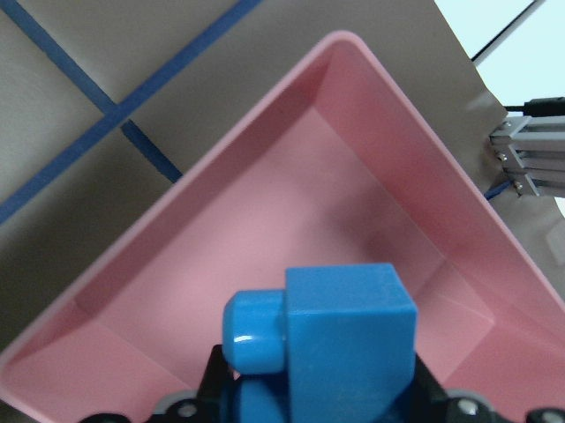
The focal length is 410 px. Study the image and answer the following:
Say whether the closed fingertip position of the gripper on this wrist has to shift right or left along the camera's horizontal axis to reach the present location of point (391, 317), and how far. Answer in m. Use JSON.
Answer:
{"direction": "right", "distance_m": 0.021}

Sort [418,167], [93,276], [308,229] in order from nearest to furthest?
[93,276], [418,167], [308,229]

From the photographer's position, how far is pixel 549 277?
399mm

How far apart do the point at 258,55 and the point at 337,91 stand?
70mm

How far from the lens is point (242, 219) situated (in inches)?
11.97

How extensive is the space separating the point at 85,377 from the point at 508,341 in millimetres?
345

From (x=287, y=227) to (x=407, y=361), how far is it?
190mm

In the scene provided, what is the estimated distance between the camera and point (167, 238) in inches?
11.50

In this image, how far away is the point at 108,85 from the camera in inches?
10.59

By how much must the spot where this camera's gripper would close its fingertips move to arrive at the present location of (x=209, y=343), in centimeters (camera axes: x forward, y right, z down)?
(15.4, -7.0, 4.2)

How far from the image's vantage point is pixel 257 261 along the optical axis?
12.30 inches

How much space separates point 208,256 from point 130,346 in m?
0.087

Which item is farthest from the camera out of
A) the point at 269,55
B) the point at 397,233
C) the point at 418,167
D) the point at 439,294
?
the point at 439,294

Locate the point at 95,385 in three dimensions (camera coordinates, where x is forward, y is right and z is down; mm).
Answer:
(238, -110, 101)

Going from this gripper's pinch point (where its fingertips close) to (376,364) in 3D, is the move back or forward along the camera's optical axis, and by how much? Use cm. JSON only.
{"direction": "back", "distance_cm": 2.9}

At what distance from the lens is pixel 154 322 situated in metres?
0.301

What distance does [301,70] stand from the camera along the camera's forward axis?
198 millimetres

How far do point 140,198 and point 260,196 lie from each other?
8.5 cm

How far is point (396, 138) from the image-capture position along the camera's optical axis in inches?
9.84

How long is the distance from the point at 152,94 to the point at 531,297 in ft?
0.995

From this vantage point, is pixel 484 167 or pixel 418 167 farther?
pixel 484 167

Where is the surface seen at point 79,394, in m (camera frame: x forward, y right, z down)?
(0.222, -0.112, 0.099)

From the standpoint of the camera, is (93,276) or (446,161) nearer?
(93,276)

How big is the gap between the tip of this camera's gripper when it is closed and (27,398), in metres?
0.142

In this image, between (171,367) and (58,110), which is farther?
(171,367)

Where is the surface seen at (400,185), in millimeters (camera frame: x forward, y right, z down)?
(303, 86, -21)

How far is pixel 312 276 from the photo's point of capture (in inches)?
5.69
